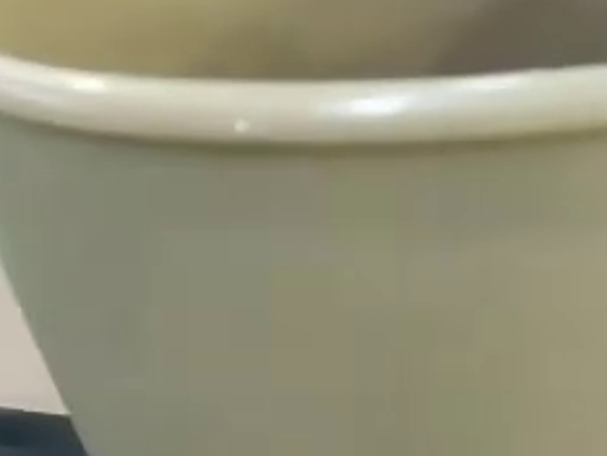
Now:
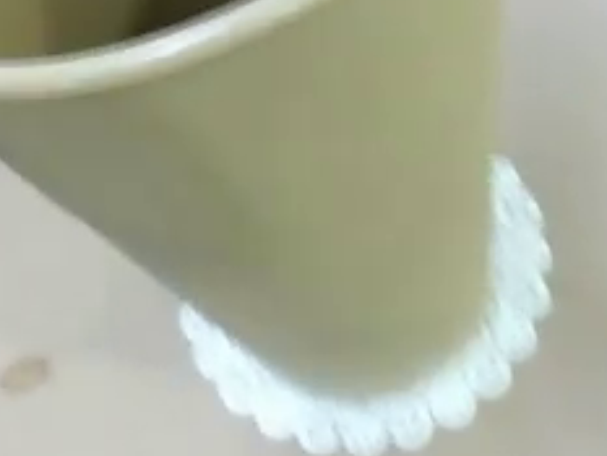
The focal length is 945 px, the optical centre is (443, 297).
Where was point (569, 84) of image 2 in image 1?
out of view
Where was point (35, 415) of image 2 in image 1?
out of view
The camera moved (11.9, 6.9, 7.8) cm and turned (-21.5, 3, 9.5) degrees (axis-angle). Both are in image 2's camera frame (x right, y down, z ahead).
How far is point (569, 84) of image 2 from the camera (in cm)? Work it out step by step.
Match in image 1: out of view, so can't triangulate
Depth by eye ≈ 25.9 cm
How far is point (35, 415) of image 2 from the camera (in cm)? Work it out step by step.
Match in image 1: out of view, so can't triangulate
Depth by eye ≈ 23.9 cm
